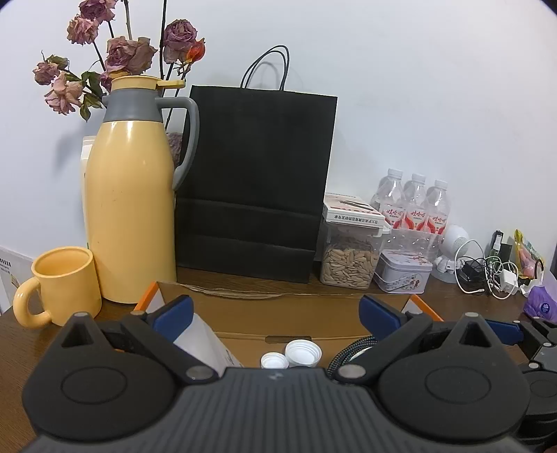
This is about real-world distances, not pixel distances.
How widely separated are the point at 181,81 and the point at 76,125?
17.80 inches

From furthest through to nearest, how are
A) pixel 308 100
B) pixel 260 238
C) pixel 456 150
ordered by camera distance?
pixel 456 150 → pixel 260 238 → pixel 308 100

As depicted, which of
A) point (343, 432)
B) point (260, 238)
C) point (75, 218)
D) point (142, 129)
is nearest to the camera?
point (343, 432)

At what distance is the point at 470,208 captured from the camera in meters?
0.549

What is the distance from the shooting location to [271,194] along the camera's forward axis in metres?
0.431

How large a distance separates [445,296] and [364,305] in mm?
462

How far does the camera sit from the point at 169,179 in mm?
327

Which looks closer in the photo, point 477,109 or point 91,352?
point 91,352

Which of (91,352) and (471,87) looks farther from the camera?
(471,87)

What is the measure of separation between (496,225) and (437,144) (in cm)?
33.3

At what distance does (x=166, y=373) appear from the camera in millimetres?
55

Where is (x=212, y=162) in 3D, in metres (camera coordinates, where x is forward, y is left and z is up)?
(0.422, 0.109, 0.119)

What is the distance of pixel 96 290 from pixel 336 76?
57.8cm

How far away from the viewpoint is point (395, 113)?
19.14 inches

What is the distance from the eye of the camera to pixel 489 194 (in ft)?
1.758

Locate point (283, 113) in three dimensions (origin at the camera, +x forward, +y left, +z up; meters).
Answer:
(0.394, -0.011, 0.194)

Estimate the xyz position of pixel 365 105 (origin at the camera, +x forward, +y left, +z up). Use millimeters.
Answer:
(484, -188, 272)

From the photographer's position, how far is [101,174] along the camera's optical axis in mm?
268

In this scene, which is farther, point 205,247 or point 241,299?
point 205,247

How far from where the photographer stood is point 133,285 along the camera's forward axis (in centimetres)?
31.5

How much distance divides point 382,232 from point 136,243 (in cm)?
38.2

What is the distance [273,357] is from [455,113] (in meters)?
0.651

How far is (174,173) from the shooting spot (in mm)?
321
